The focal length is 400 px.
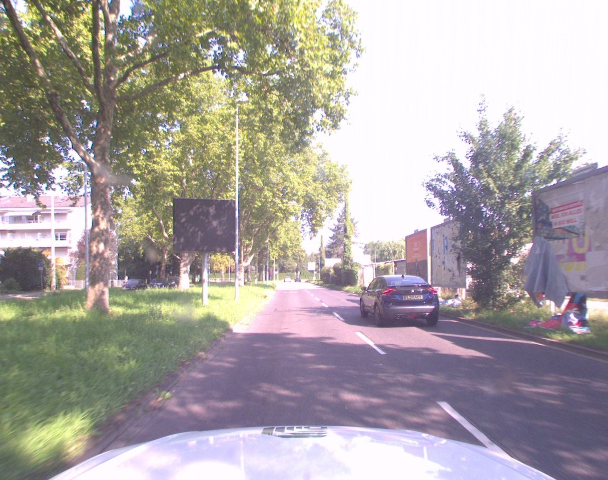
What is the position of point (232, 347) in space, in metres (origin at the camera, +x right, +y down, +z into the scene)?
(-1.55, 2.28, 8.39)

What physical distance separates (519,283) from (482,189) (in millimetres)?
3014

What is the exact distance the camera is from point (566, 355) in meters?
6.88

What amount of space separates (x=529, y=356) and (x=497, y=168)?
652 centimetres

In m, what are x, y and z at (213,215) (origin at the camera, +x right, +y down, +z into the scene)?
(-3.73, -0.94, 16.26)

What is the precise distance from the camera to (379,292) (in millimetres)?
11051

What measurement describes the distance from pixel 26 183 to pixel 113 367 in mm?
11187

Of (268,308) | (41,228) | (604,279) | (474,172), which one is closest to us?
(604,279)

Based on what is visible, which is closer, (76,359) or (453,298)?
(76,359)

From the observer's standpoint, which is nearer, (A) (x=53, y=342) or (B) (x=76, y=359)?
(B) (x=76, y=359)

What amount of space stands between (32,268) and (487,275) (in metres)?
41.6

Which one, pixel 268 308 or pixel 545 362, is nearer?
pixel 545 362

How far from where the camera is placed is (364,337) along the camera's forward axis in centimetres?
941

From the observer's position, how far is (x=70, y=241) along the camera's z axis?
2402 inches

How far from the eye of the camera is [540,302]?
1069 cm

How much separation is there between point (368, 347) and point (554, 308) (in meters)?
5.49

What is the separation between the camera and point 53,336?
6.52 meters

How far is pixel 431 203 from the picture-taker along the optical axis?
573 inches

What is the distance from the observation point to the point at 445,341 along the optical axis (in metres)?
8.58

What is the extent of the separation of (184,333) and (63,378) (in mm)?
3630

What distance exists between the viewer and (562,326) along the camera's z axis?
8.78m

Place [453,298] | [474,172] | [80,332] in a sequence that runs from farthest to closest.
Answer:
[453,298], [474,172], [80,332]

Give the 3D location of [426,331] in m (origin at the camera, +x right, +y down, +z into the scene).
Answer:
(3.05, 2.30, 10.03)
